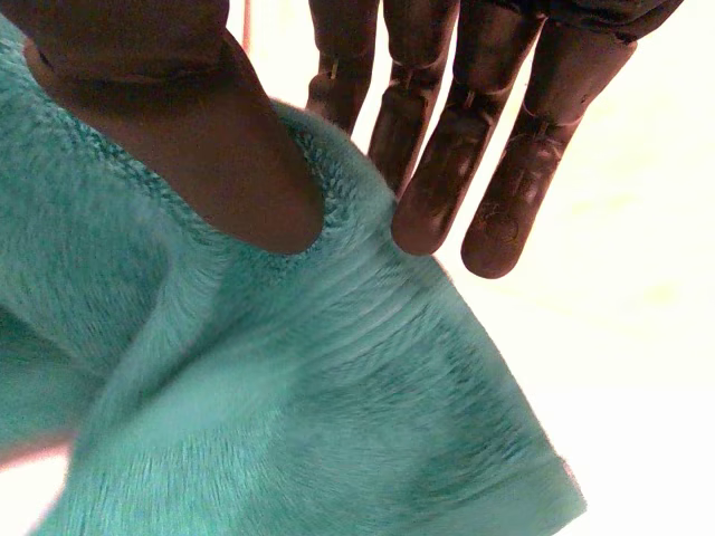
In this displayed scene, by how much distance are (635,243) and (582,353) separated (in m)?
0.156

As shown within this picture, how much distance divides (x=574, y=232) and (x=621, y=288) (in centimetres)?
9.0

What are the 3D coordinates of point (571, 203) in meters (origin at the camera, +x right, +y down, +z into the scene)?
(0.283, -0.079, 0.570)

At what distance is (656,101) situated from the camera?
1.632 ft

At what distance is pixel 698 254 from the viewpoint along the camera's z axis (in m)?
0.501

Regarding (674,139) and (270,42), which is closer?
(674,139)

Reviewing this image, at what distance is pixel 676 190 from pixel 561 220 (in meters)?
0.128

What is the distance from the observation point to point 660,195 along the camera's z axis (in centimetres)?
51.1

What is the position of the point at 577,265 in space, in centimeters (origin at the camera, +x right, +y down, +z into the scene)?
(29.6, 0.1, 58.0)

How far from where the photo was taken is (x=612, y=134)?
528 millimetres

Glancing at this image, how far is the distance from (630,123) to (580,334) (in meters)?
0.261

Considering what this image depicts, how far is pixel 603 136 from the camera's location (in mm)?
534

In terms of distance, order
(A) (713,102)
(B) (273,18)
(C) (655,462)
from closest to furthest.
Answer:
(C) (655,462) → (A) (713,102) → (B) (273,18)

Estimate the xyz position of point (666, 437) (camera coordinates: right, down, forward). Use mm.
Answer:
(269, 149, 374)

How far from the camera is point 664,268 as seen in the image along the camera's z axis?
523 mm

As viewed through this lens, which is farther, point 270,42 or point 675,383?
point 270,42

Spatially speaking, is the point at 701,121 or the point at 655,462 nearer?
the point at 655,462

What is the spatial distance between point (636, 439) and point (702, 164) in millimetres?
320

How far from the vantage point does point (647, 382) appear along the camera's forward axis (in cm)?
45.8

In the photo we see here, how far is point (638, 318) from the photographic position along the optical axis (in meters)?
0.549

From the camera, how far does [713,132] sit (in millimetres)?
474

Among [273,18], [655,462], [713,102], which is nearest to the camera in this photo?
[655,462]

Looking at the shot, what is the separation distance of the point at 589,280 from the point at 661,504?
1.046 ft
